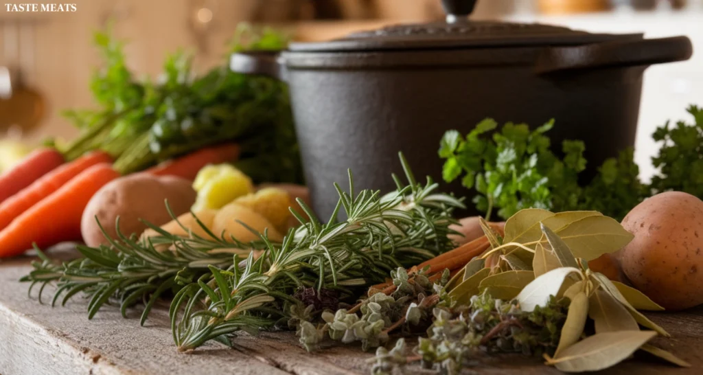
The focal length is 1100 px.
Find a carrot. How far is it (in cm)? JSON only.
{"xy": [196, 161], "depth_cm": 92.5}
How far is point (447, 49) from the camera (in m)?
0.678
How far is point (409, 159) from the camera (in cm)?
70.6
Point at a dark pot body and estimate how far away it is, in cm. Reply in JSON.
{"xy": [456, 97], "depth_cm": 69.2}
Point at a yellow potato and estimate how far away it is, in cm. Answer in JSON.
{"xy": [239, 230], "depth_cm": 69.4}
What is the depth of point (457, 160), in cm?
68.6
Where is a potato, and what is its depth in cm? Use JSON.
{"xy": [134, 205], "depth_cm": 74.9}
